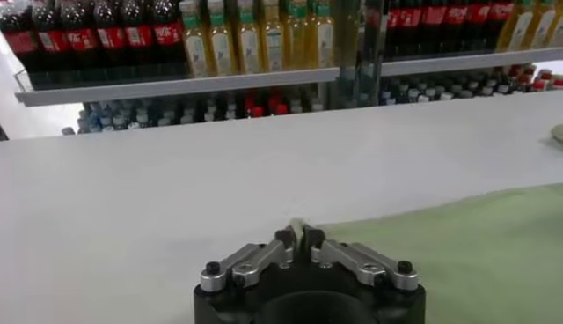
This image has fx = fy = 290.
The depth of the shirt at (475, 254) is 21.0 cm.
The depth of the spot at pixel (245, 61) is 81.4 cm.
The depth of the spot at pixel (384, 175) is 29.1 cm.
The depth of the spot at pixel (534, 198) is 25.1 cm.
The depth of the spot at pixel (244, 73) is 83.1 cm.
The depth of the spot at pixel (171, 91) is 80.8 cm.
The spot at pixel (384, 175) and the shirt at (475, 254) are 10.5 cm apart.
